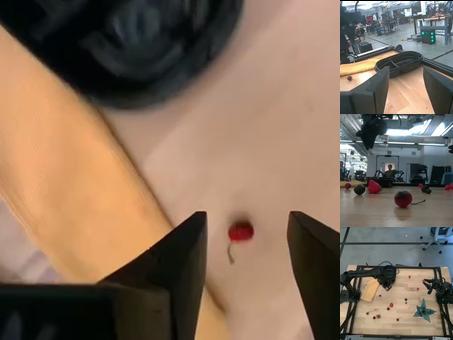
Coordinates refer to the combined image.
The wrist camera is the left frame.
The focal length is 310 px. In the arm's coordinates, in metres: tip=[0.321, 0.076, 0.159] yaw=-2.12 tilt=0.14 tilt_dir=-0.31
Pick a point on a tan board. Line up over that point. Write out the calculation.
Tan board: at (49, 162)
Going straight down, the gripper lands at: (231, 155)
Offset right in the image ≈ -0.152 m
Offset up in the image ≈ -0.001 m
Image right, in the arm's axes = (cos(yaw), sin(yaw)) = (cos(-2.12), sin(-2.12)) = (-0.522, -0.853)
Image up, in the arm's axes = (-sin(yaw), cos(yaw)) = (0.853, -0.522)
Move = offset right × image right + offset up × image up = -0.152 × (-0.522, -0.853) + (-0.001) × (0.853, -0.522) = (0.078, 0.130) m
Goal = tip + move = (0.321, 0.076) + (0.078, 0.130) = (0.399, 0.206) m
Length of the move = √(0.078² + 0.130²) = 0.152 m
Lined up before the move (within 0.02 m)? 0.152 ≥ 0.02, so no
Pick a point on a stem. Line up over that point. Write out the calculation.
Stem: at (229, 254)
Going straight down, the gripper lands at: (231, 155)
Offset right in the image ≈ 0.000 m
Offset up in the image ≈ -0.095 m
Image right, in the arm's axes = (cos(yaw), sin(yaw)) = (cos(-2.12), sin(-2.12)) = (-0.522, -0.853)
Image up, in the arm's axes = (-sin(yaw), cos(yaw)) = (0.853, -0.522)
Move = offset right × image right + offset up × image up = 0.000 × (-0.522, -0.853) + (-0.095) × (0.853, -0.522) = (-0.081, 0.050) m
Goal = tip + move = (0.321, 0.076) + (-0.081, 0.050) = (0.240, 0.126) m
Length of the move = √((-0.081)² + 0.050²) = 0.095 m
Lined up before the move (within 0.02 m)? 0.095 ≥ 0.02, so no
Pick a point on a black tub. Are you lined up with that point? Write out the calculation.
Black tub: at (144, 38)
Going straight down, the gripper lands at: (231, 155)
Offset right in the image ≈ -0.071 m
Offset up in the image ≈ 0.097 m
Image right, in the arm's axes = (cos(yaw), sin(yaw)) = (cos(-2.12), sin(-2.12)) = (-0.522, -0.853)
Image up, in the arm's axes = (-sin(yaw), cos(yaw)) = (0.853, -0.522)
Move = offset right × image right + offset up × image up = -0.071 × (-0.522, -0.853) + 0.097 × (0.853, -0.522) = (0.120, 0.010) m
Goal = tip + move = (0.321, 0.076) + (0.120, 0.010) = (0.441, 0.086) m
Length of the move = √(0.120² + 0.010²) = 0.120 m
Lined up (within 0.02 m)? 0.120 ≥ 0.02, so no
